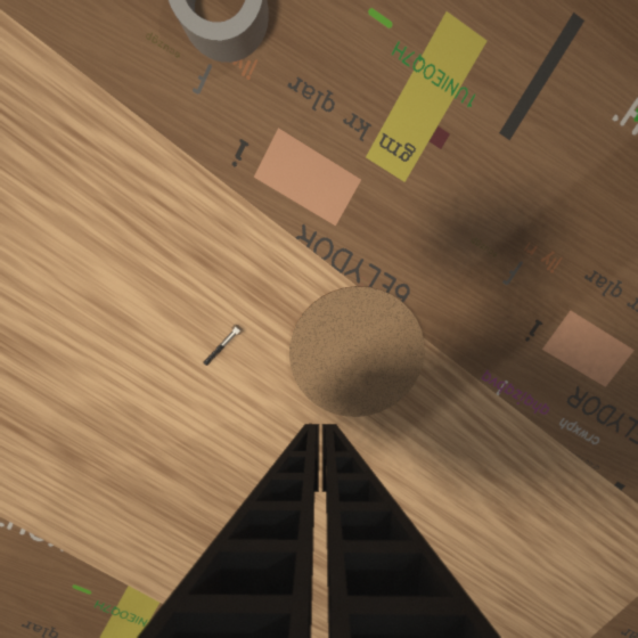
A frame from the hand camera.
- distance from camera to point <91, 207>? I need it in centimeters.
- From the lens, point <91, 207> is about 19.2 cm away.
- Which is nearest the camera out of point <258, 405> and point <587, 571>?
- When point <258, 405> and point <587, 571> are compared by distance to the camera, the closer is point <258, 405>.
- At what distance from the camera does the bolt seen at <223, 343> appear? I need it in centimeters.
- The camera is separated from the bolt seen at <223, 343> by 20.5 cm.
